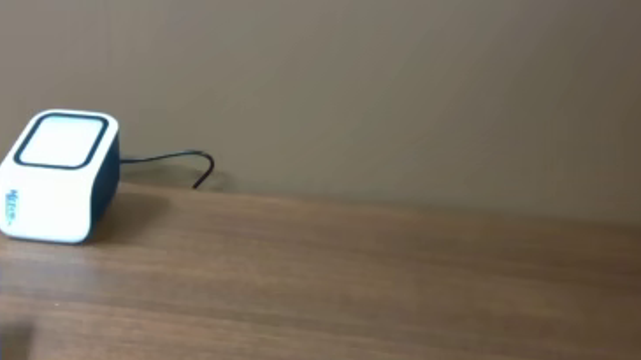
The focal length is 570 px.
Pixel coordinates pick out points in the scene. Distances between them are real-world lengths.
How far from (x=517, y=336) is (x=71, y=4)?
0.514 meters

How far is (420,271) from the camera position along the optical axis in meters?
0.510

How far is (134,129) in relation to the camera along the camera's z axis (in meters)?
0.616

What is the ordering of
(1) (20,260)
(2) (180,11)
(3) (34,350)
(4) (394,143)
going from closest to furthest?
1. (3) (34,350)
2. (1) (20,260)
3. (2) (180,11)
4. (4) (394,143)

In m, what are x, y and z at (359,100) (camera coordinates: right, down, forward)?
(0.038, -0.081, 0.601)

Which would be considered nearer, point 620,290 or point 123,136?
point 620,290

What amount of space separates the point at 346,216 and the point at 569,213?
0.250 metres

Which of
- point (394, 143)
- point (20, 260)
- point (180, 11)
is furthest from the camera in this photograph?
point (394, 143)

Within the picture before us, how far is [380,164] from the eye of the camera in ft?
2.056

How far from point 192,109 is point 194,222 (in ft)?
0.423

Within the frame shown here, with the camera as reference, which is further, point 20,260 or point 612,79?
point 612,79

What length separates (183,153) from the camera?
2.053 ft

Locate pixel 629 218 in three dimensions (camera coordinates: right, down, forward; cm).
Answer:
(33.5, 4.3, 64.6)

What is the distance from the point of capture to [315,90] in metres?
0.597

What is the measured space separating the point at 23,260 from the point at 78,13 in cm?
26.2

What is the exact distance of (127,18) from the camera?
1.874 feet

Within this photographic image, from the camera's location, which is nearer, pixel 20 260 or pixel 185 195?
pixel 20 260

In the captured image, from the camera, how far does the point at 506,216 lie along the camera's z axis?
634mm

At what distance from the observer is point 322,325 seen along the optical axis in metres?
0.420

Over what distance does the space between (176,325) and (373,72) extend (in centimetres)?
32.5

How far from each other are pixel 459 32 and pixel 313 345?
343mm

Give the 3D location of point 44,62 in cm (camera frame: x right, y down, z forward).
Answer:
(-29.3, -12.5, 58.9)

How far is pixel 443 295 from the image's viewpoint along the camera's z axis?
1.564 ft
